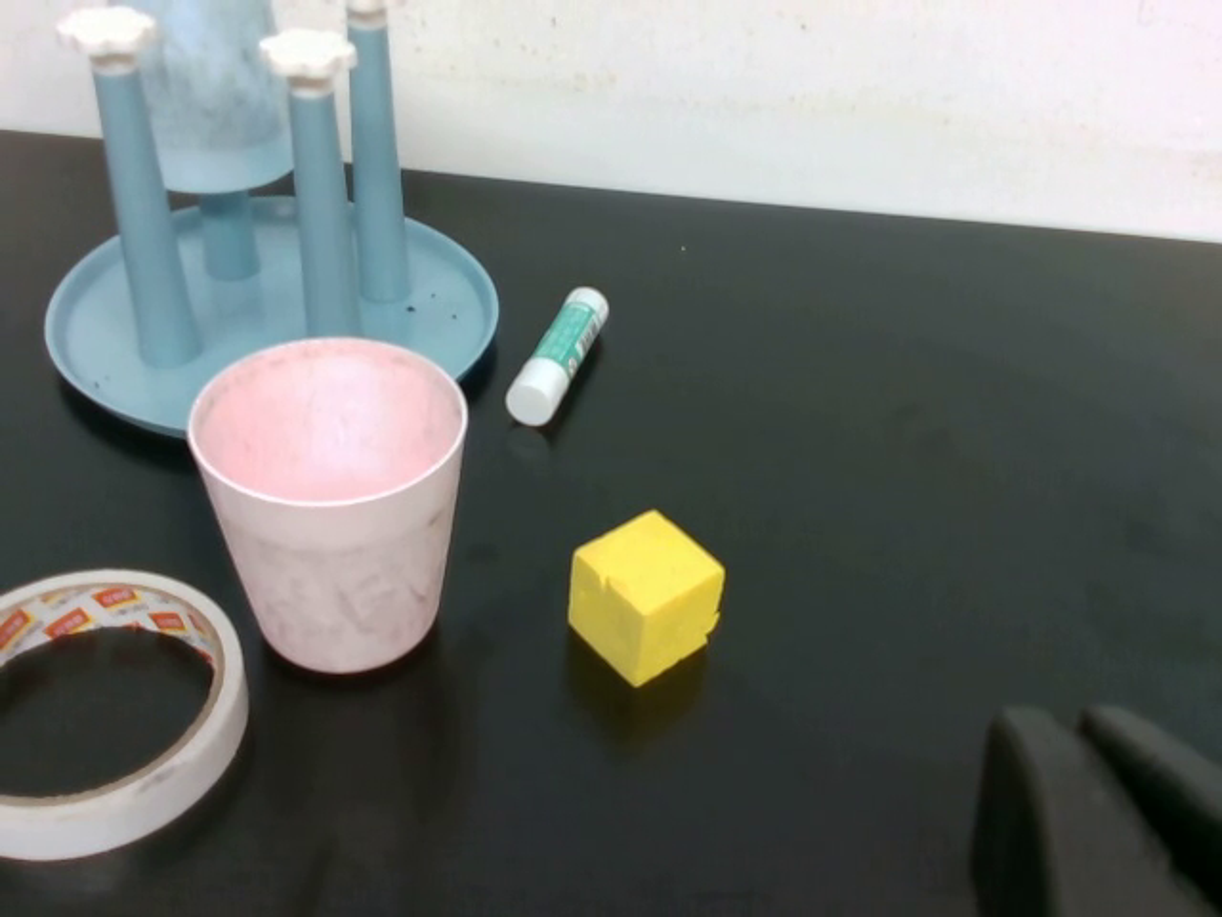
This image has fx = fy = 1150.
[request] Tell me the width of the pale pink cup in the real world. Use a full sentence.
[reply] To fit around the pale pink cup, the fingers should spread 7 centimetres.
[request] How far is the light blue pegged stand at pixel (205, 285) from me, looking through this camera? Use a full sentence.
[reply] Measured from the camera, the light blue pegged stand at pixel (205, 285) is 49 centimetres away.
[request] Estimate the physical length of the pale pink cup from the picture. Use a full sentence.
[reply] The span of the pale pink cup along its longest direction is 10 centimetres.
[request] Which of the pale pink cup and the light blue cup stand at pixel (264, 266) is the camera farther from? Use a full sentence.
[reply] When the pale pink cup and the light blue cup stand at pixel (264, 266) are compared by camera distance, the farther is the light blue cup stand.
